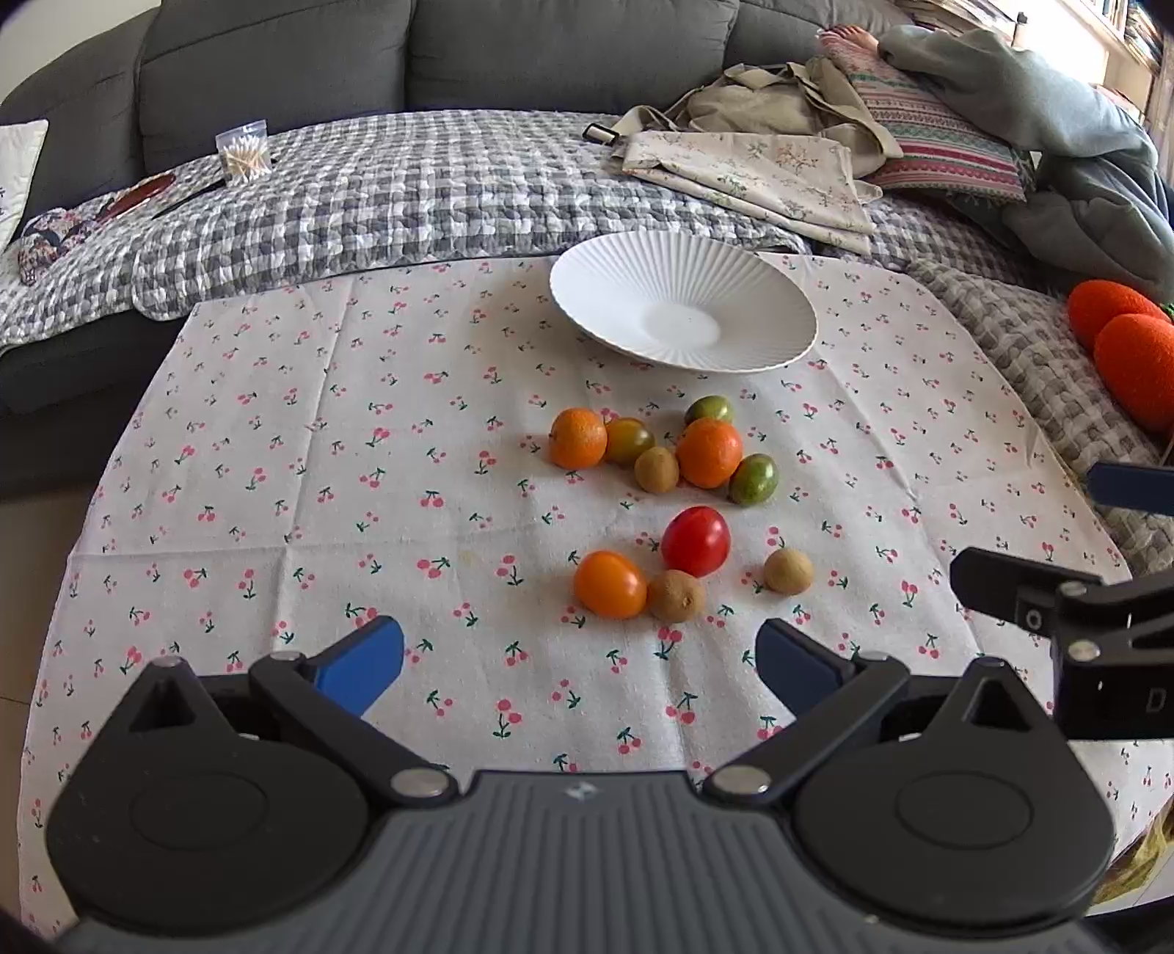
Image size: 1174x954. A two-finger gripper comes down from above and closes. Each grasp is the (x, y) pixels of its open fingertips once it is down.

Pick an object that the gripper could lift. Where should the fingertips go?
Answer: [[682, 424], [706, 514]]

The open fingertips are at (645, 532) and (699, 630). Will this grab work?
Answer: Yes

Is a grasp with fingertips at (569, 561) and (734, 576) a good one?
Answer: Yes

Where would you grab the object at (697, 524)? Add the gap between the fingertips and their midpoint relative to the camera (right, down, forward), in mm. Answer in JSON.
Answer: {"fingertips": [[632, 542], [694, 641]], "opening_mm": 64, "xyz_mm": [42, 49, 273]}

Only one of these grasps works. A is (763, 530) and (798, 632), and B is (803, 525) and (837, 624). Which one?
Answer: A

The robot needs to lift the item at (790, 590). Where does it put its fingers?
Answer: [[748, 553], [819, 603]]

